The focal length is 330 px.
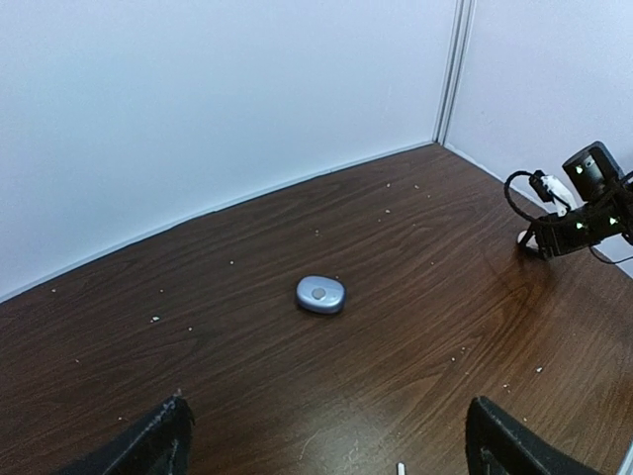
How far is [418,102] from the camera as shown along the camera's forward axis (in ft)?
2.416

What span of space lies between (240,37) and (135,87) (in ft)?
0.584

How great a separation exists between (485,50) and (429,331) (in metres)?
0.666

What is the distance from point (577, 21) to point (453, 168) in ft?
1.461

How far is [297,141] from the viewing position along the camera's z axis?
61.1 cm

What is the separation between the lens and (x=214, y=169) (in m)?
0.545

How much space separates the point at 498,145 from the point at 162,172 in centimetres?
74.0

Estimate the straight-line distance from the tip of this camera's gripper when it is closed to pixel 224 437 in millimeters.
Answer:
266

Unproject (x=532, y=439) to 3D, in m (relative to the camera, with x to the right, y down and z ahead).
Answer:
(0.051, 0.047, 0.062)

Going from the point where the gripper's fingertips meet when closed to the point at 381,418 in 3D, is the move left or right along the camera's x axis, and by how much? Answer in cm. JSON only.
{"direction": "right", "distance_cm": 5.8}

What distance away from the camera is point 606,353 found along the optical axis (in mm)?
354

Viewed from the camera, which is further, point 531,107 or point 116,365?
point 531,107

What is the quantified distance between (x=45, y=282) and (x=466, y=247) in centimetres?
71.5

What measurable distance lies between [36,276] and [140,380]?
1.050 feet

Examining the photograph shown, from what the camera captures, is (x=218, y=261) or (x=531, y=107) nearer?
(x=218, y=261)

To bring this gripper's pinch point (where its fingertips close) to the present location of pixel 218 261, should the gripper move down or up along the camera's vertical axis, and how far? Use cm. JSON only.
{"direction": "up", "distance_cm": 3.2}

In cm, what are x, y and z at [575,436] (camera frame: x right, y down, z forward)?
(30.0, 22.7, 27.6)

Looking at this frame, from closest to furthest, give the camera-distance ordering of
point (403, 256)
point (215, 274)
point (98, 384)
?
point (98, 384), point (215, 274), point (403, 256)

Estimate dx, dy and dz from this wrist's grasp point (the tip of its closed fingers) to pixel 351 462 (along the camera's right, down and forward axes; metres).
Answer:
(0.025, 0.158, 0.187)

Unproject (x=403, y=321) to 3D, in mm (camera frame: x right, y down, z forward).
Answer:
(100, 94, 410)

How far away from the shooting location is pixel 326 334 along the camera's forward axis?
1.287 ft

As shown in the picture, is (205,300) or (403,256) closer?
(205,300)

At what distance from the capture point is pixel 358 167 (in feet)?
2.268

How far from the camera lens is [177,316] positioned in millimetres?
401

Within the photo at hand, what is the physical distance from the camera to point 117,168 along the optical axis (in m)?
0.438

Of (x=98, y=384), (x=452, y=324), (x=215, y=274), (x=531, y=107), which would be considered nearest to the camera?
(x=98, y=384)

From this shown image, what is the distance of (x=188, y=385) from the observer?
333mm
